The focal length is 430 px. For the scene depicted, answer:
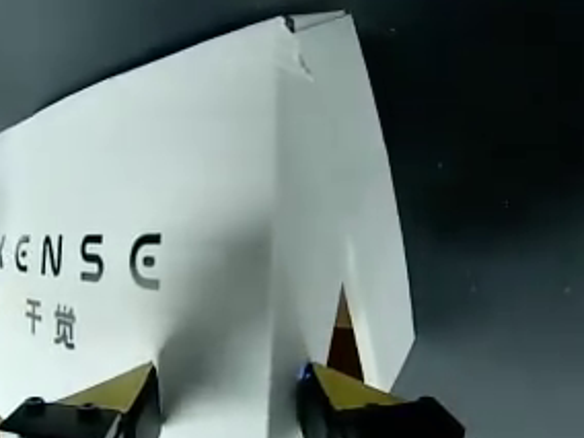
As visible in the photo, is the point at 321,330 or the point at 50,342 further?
the point at 50,342

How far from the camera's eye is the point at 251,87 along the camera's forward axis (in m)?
0.114

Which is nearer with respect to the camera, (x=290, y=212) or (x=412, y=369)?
(x=290, y=212)

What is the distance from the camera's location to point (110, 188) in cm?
14.5

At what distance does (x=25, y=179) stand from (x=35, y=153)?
0.052 feet

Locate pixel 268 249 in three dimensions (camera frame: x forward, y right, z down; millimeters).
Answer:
(108, -6, 8)

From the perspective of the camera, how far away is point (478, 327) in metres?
0.167

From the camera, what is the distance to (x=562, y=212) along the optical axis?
12.6 centimetres

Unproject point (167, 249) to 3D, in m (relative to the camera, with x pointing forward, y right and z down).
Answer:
(0.126, -0.037, 0.009)

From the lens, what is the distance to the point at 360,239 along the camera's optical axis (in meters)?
0.133

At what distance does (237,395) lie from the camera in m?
0.109

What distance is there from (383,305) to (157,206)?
84 millimetres

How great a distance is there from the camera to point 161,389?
4.82 inches

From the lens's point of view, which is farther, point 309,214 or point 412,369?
point 412,369

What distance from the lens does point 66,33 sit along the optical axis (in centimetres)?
18.0

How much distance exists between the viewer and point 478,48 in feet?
0.369

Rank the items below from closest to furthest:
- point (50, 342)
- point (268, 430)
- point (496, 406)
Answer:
point (268, 430) < point (50, 342) < point (496, 406)

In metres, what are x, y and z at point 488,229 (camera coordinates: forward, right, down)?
(0.143, 0.070, 0.004)

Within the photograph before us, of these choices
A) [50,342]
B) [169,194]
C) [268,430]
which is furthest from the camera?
[50,342]

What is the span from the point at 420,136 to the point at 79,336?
0.144 m

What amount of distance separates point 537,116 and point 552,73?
0.047ft

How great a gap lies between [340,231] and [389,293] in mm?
43

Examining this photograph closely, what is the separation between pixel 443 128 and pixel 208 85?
0.244 feet
